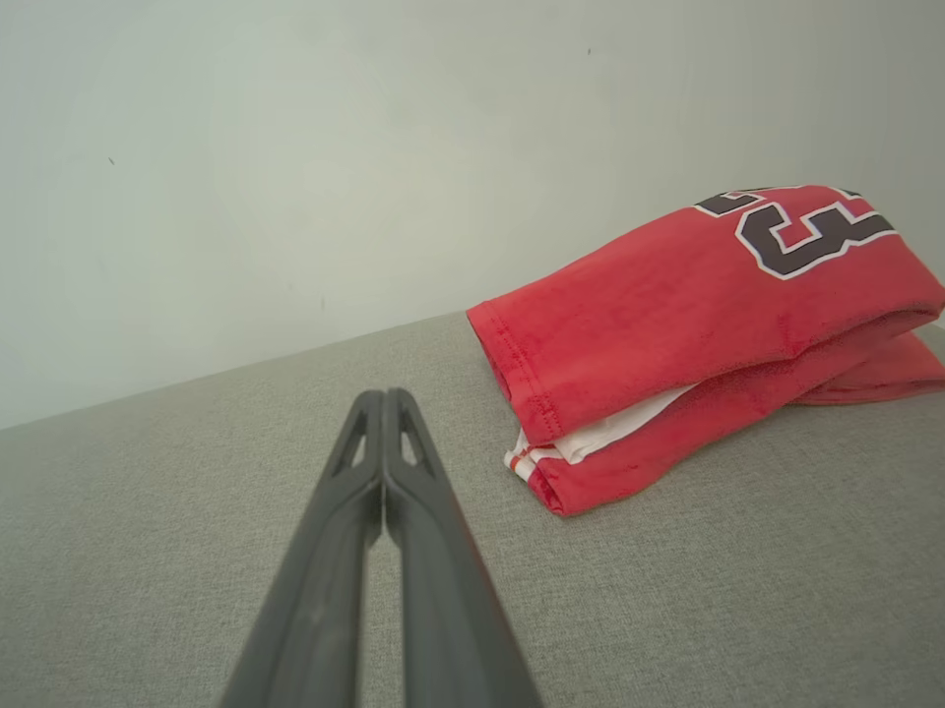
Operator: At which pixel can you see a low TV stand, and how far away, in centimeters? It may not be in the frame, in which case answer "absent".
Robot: absent
Operator: How far is the garment @ (698, 324) from me, looking through this camera? I need it in centimeters. It may not be in the frame, in which case answer "absent".
Robot: Approx. 24.3 cm
